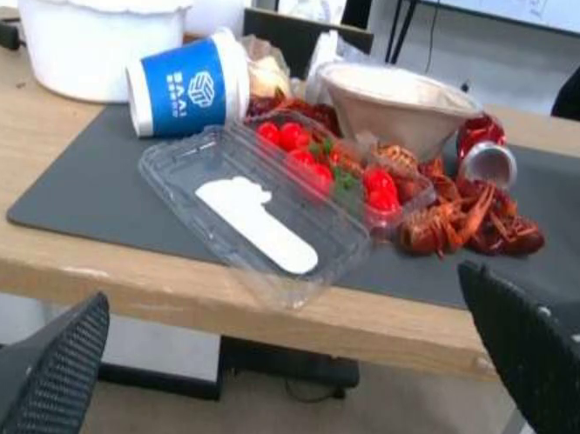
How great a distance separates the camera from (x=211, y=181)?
0.38m

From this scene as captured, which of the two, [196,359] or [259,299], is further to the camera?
[196,359]

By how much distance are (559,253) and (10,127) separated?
53.2cm

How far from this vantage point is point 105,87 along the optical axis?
0.48m

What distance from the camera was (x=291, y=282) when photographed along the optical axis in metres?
0.29

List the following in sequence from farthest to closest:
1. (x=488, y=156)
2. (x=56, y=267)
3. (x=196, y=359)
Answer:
(x=196, y=359), (x=488, y=156), (x=56, y=267)

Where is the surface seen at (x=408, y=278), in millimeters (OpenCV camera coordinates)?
(90, 36, 328)

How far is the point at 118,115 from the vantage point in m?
0.47

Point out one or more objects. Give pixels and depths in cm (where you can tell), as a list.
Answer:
- white bowl [97,32]: 44.5 cm
- clear plastic tray [263,206]
- red can [486,153]: 45.1 cm
- tan bowl [397,105]: 45.3 cm
- blue paper cup [185,85]: 42.3 cm

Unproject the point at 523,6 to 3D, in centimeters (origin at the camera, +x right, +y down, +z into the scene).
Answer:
(133.9, -90.5, 262.5)

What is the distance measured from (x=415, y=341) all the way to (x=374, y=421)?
103.3 cm

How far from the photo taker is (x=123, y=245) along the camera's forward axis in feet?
0.94

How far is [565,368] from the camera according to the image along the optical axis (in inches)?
3.20

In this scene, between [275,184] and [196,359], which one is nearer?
[275,184]

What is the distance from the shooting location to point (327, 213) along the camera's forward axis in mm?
349

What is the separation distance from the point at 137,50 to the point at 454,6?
2495 mm

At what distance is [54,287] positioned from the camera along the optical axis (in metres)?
0.26

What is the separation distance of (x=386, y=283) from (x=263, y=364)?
0.94m
